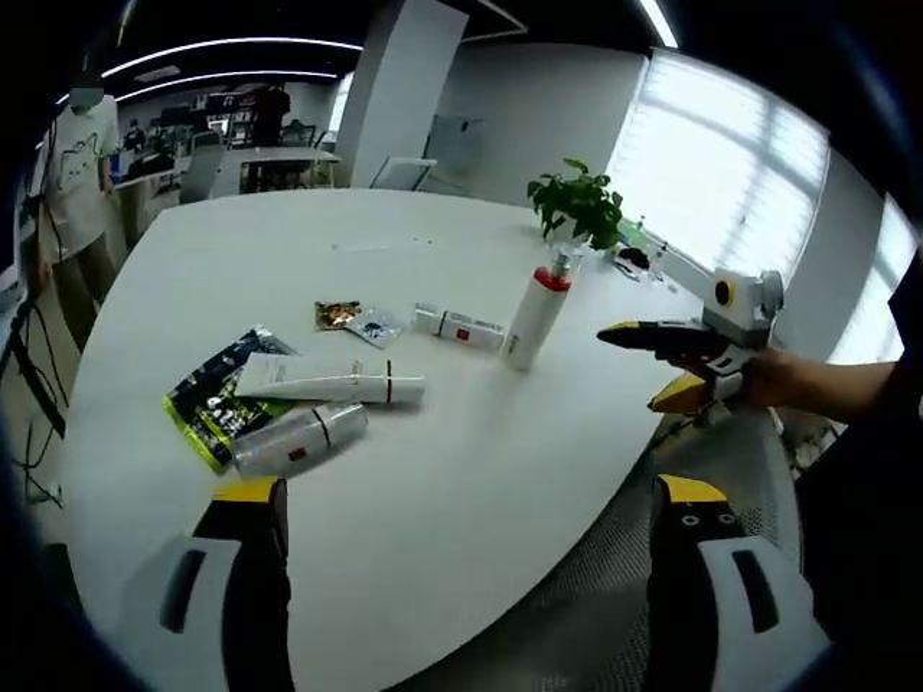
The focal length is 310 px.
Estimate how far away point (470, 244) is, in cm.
75.7
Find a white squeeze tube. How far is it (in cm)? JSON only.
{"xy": [270, 375], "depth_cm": 24.8}
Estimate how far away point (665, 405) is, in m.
0.188
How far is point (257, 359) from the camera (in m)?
0.260
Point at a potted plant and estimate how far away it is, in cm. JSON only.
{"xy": [579, 201], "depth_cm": 89.3}
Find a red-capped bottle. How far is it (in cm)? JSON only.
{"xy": [550, 284], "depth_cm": 32.5}
